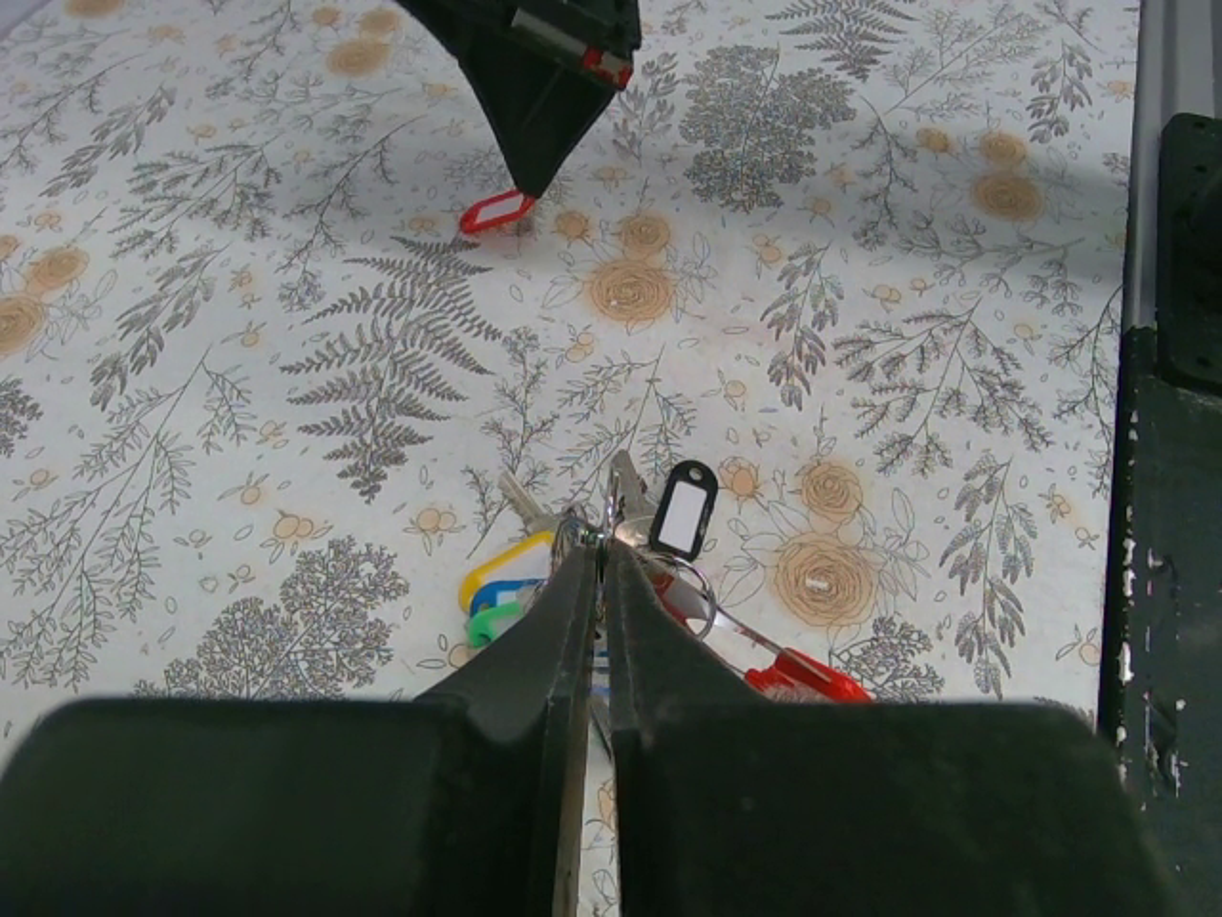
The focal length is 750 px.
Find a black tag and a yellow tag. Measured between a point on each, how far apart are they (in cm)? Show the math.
Black tag: pixel (676, 533), depth ≈ 30.4 cm
Yellow tag: pixel (527, 562), depth ≈ 29.9 cm
Difference in the image plane ≈ 6.1 cm
Depth difference = 30.4 - 29.9 = 0.5 cm
Total distance = √(difference in the image plane² + depth difference²) = √(6.1² + 0.5²) = 6.1 cm
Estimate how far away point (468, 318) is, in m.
0.37
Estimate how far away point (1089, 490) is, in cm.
31.8
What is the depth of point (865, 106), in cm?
44.6
